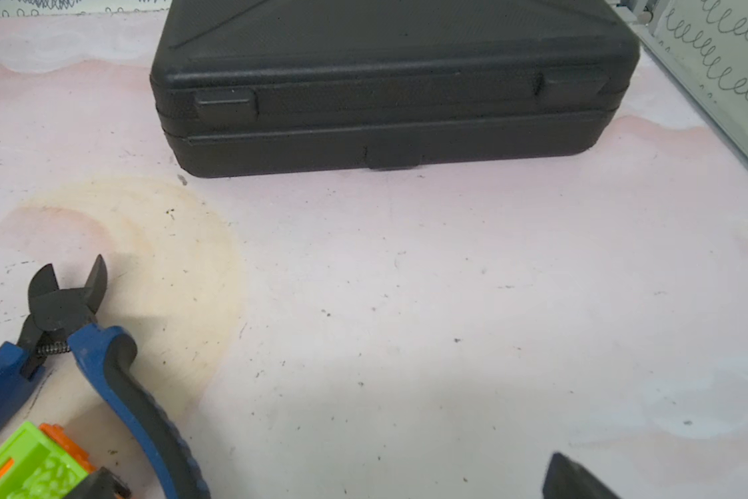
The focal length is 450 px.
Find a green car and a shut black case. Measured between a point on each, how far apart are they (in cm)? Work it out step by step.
Green car: pixel (19, 485), depth ≈ 13.0 cm
Shut black case: pixel (387, 39), depth ≈ 21.0 cm
Difference in the image plane ≈ 19.3 cm
Depth difference = 21.0 - 13.0 = 8.0 cm
Distance = √(difference in the image plane² + depth difference²) = √(19.3² + 8.0²) = 20.9 cm
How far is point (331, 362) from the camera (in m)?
0.18
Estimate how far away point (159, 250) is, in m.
0.22
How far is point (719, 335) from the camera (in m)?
0.19
